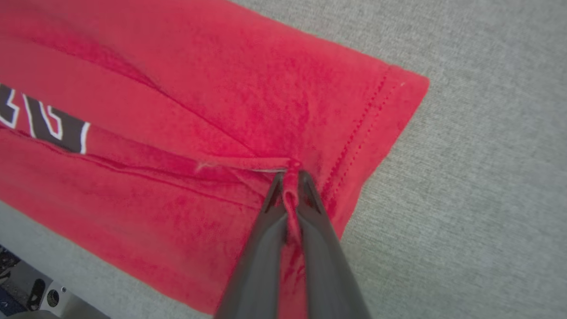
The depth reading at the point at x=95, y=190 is 125 millimeters.
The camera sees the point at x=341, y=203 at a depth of 105 millimeters.
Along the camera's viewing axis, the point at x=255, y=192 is 114 millimeters out.
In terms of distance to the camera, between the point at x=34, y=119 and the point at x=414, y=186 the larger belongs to the point at x=34, y=119.
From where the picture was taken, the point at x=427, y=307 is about 110 millimeters away.
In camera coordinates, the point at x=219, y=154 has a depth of 113 millimeters.
